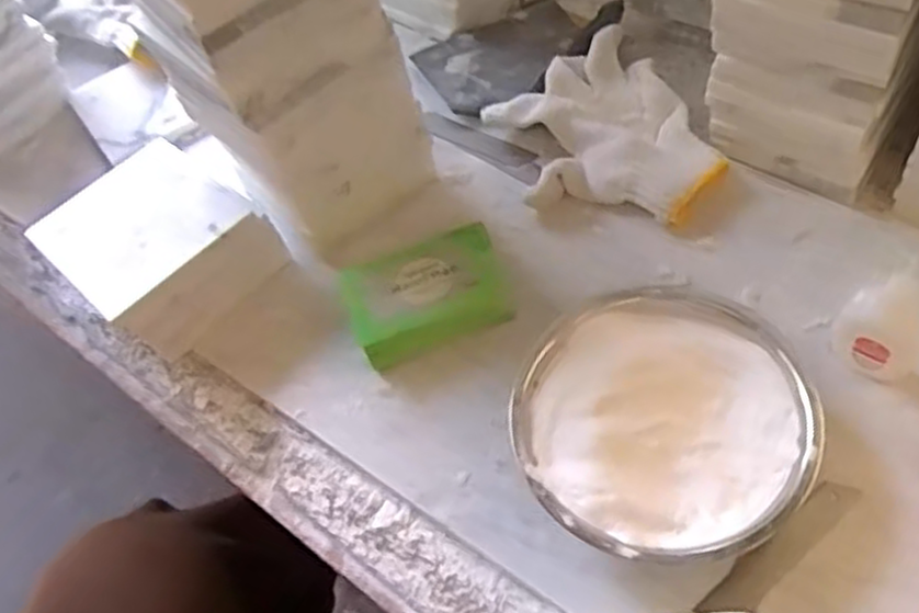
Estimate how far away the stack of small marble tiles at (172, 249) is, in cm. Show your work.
Edge pixels: (101, 176), (223, 317)
True span ≈ 11.8 cm
Apparent span = √((223 - 101)² + (317 - 176)²) = 186 px
Focal length ≈ 820 px
Depth = focal length · true span / apparent span = 820 · 11.8 / 186 = 52.0 cm
